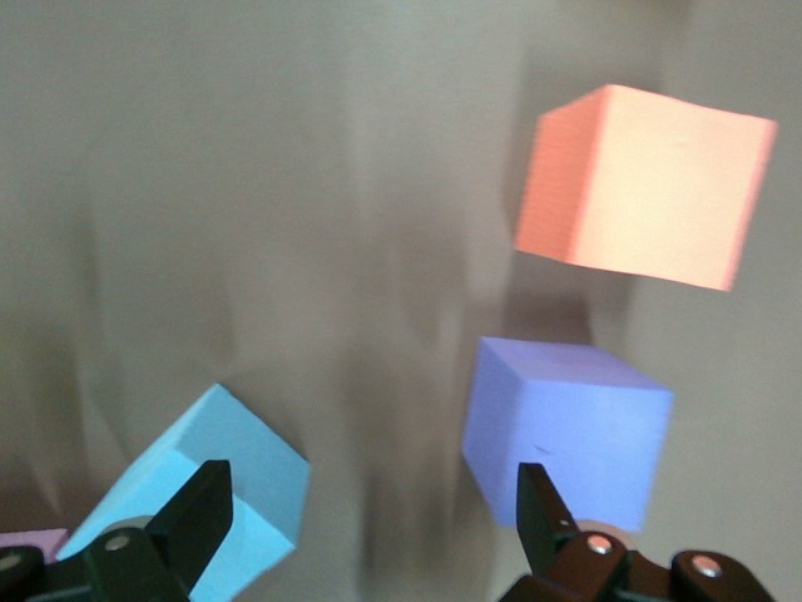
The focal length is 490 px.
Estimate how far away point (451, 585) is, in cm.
25.8
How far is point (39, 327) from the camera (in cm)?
20.9
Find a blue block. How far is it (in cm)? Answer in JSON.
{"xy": [218, 429], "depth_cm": 19.1}
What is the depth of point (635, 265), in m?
0.169
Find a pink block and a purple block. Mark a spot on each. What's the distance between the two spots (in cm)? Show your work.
Pink block: pixel (644, 182), depth ~ 16.4 cm
Purple block: pixel (560, 406), depth ~ 17.7 cm
Gap in the image plane ~ 8.2 cm
Depth gap = 17.7 - 16.4 = 1.3 cm
Total distance = sqrt(gap in the image plane**2 + depth gap**2) = sqrt(8.2**2 + 1.3**2) = 8.3 cm
